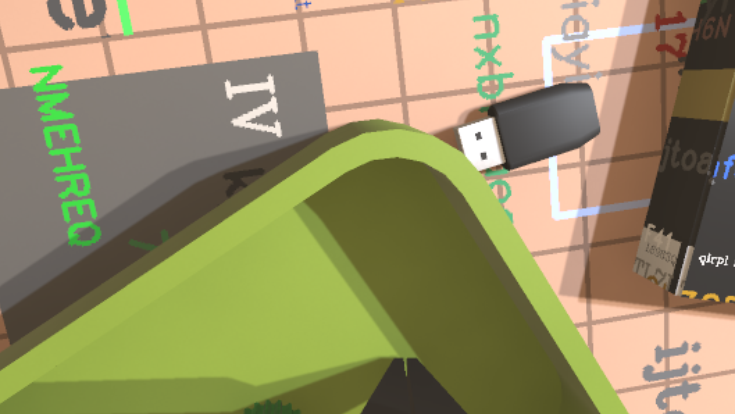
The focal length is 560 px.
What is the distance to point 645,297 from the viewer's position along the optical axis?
0.541 ft

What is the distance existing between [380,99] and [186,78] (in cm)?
4.9

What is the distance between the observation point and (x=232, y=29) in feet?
0.446

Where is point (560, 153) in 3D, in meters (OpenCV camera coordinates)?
(0.051, -0.014, 0.146)

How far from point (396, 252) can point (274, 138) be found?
4.4 centimetres

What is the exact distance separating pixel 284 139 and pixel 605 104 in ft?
0.285

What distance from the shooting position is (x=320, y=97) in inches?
5.58

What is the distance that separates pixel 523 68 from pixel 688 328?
0.309 feet

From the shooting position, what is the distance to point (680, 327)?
16.8 cm

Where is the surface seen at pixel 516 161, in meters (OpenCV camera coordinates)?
(0.038, -0.012, 0.144)

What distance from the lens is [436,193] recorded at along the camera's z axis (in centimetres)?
14.8

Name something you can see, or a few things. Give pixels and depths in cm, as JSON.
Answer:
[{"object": "plug", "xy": [531, 127], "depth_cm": 14.2}]

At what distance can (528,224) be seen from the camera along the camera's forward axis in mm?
156

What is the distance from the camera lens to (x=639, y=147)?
0.155m

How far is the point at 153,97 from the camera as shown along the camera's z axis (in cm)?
13.7
